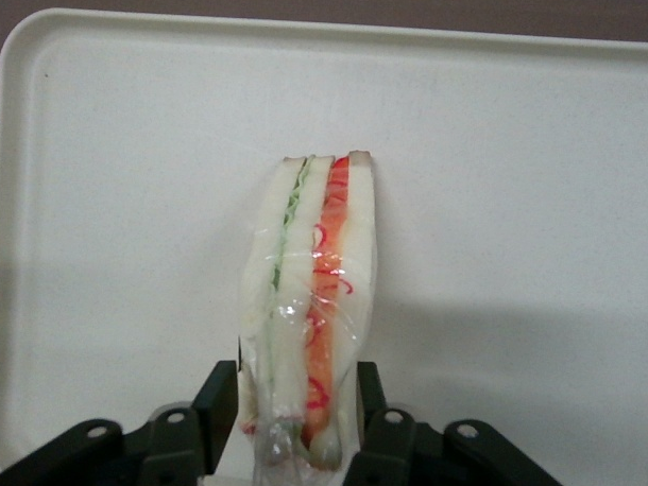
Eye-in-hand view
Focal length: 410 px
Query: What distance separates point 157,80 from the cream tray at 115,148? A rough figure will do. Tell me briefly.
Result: They're about 2 in apart.
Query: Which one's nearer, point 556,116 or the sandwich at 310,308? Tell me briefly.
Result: The nearer one is the sandwich at 310,308.
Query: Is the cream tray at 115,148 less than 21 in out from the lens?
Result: yes
